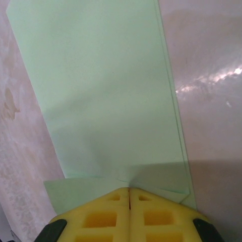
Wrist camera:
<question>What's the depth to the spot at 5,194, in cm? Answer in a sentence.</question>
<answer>Relative to the camera, the spot at 5,194 sits at a depth of 44.8 cm.</answer>
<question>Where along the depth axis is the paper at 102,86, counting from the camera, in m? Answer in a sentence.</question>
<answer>The z-distance from the camera to the paper at 102,86 is 0.084 m.</answer>
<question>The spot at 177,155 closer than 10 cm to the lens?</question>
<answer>Yes.</answer>
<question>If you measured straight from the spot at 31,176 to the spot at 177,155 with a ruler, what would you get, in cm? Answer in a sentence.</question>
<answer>From the spot at 31,176 to the spot at 177,155 it is 20.6 cm.</answer>
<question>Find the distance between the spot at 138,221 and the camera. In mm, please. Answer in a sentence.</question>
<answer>The spot at 138,221 is at a depth of 62 mm.</answer>
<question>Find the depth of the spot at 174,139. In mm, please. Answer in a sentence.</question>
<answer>The spot at 174,139 lies at roughly 66 mm from the camera.</answer>
